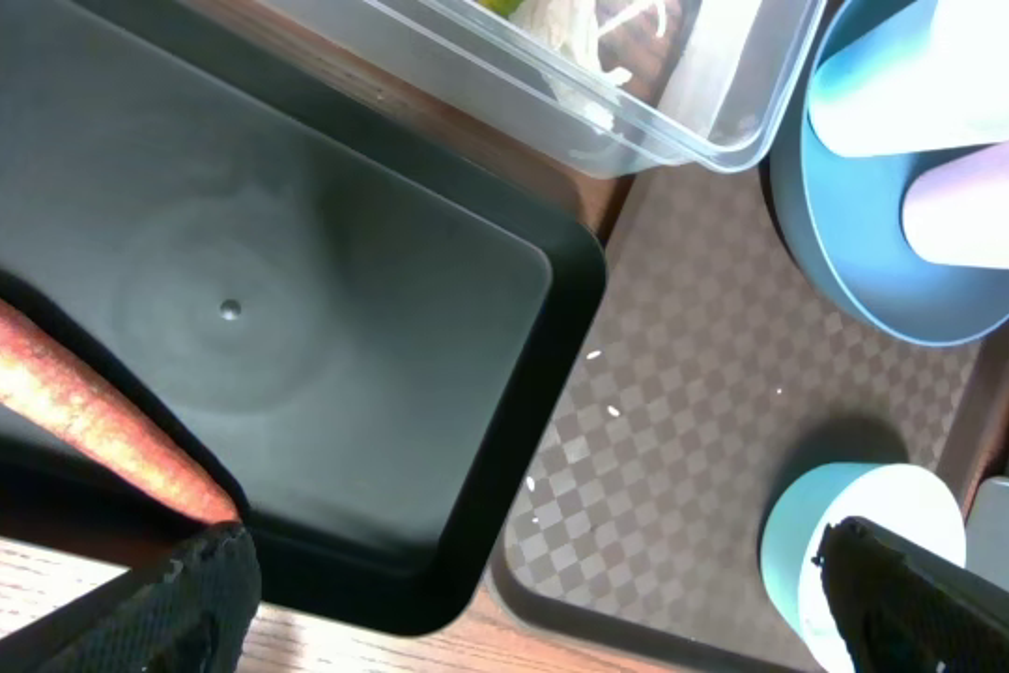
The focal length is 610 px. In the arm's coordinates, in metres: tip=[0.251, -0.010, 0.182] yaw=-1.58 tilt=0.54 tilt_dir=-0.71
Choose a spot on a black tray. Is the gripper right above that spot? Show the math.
Black tray: at (326, 296)
Going straight down, the gripper lands at: (379, 389)
Error right in the picture ≈ -0.023 m
Error up in the picture ≈ 0.041 m
Picture right, in the arm's axes = (cos(yaw), sin(yaw)) = (cos(-1.58), sin(-1.58)) = (-0.009, -1.000)
Picture up, in the arm's axes = (-sin(yaw), cos(yaw)) = (1.000, -0.009)
Move = error right · picture right + error up · picture up = -0.023 · (-0.009, -1.000) + 0.041 · (1.000, -0.009) = (0.041, 0.023) m
Goal = tip + move = (0.251, -0.010) + (0.041, 0.023) = (0.292, 0.013) m
Distance to move = √(0.041² + 0.023²) = 0.047 m
Lined up (within 0.02 m)? 0.047 ≥ 0.02, so no
